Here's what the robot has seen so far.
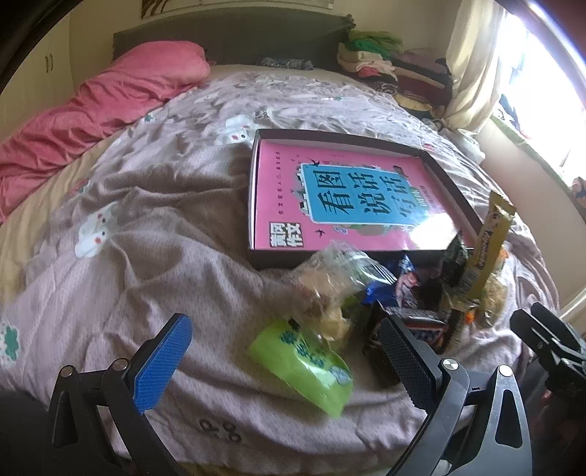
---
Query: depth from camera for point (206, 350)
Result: 13.8 cm.
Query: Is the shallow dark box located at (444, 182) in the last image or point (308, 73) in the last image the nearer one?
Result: The shallow dark box located at (444, 182) in the last image.
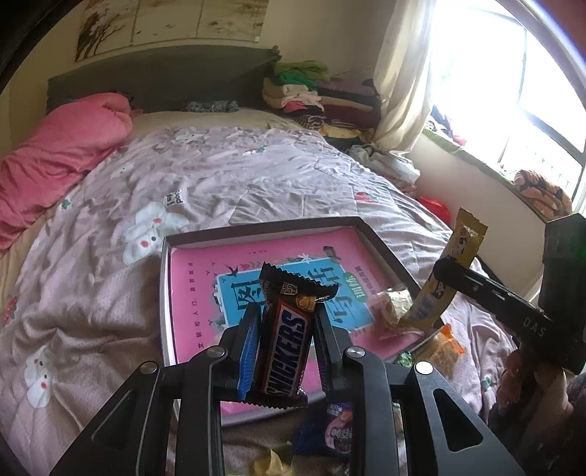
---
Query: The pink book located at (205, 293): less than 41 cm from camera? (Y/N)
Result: Y.
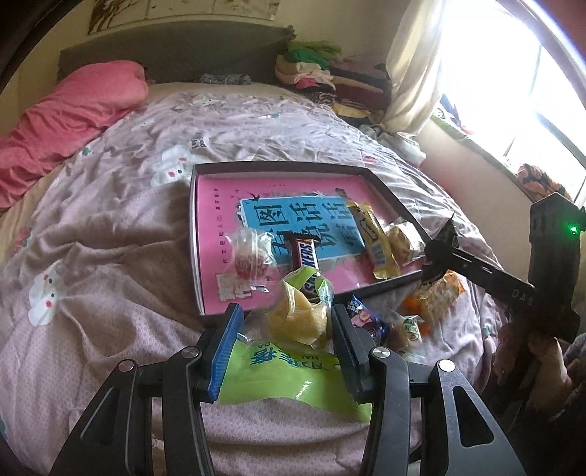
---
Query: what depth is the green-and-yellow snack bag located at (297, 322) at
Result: 10.2 cm.
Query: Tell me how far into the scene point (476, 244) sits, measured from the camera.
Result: 36.1 cm.
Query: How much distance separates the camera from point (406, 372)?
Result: 6.3 cm.
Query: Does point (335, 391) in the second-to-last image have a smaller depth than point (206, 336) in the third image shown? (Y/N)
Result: Y.
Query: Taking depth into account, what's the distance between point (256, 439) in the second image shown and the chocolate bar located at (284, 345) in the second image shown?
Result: 11.7 cm.
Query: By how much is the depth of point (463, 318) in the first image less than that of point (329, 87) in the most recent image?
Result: 122.5 cm.
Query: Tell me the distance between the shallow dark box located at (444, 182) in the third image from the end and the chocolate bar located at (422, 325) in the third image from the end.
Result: 27.9 cm.
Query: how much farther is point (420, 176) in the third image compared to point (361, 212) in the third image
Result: 26.6 cm.
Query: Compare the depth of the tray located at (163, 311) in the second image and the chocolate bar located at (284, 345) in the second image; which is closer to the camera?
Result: The chocolate bar.
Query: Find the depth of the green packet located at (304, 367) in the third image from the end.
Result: 13.0 cm.
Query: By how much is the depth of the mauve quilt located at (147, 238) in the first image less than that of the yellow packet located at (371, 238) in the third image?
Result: 7.3 cm.
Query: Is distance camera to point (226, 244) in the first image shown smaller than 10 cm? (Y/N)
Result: N.
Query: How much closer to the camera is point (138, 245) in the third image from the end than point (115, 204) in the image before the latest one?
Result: 15.1 cm.
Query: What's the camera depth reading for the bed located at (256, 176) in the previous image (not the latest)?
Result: 51.9 cm.
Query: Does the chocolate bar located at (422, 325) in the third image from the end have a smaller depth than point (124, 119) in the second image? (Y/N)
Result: Y.
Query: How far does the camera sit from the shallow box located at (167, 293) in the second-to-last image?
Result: 22.6 cm.
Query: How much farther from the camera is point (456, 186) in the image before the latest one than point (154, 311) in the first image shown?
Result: 114.1 cm.
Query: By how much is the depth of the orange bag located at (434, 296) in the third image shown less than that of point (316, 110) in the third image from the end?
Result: 27.0 cm.
